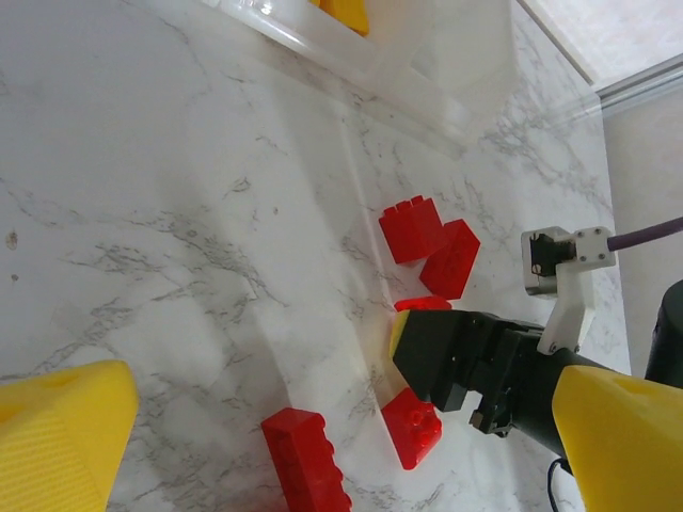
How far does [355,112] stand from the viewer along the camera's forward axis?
330mm

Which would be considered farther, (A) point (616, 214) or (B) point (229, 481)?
(A) point (616, 214)

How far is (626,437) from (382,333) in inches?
9.32

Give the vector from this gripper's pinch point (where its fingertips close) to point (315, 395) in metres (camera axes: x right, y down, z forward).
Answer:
(-0.016, 0.058, 0.165)

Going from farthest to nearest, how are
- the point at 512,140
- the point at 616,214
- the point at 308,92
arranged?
the point at 616,214 > the point at 512,140 > the point at 308,92

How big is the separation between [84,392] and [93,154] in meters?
0.164

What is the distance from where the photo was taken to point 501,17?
366 mm

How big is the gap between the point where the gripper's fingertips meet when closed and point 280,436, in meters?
0.146

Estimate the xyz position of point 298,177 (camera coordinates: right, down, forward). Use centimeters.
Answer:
(-2.8, -5.2, 28.3)

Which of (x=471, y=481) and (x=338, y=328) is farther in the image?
(x=471, y=481)

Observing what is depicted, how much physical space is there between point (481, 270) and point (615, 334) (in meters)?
0.340

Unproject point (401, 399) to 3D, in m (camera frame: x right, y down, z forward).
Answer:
(0.044, 0.103, 0.296)

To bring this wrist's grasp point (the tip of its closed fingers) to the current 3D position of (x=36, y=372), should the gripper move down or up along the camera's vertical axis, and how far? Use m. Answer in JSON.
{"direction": "down", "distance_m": 0.021}

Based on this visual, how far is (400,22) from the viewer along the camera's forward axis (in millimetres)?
281

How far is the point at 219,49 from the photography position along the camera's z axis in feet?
0.855

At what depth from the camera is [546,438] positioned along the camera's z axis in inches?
8.63

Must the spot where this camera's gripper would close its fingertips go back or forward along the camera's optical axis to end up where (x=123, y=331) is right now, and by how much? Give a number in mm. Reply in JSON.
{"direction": "forward", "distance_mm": 104}

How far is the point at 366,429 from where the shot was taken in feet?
0.921

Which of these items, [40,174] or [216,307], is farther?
[216,307]

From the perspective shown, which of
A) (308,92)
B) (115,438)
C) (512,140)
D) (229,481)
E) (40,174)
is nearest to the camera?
(115,438)

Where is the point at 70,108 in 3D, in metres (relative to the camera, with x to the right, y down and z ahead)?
(-0.131, -0.071, 0.202)

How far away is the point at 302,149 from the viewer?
0.948ft

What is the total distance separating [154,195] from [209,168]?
0.037 meters

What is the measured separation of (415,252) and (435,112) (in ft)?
0.392

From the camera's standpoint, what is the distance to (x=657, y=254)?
65.8 cm

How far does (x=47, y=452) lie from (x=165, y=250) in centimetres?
15.9

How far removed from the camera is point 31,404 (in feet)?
0.234
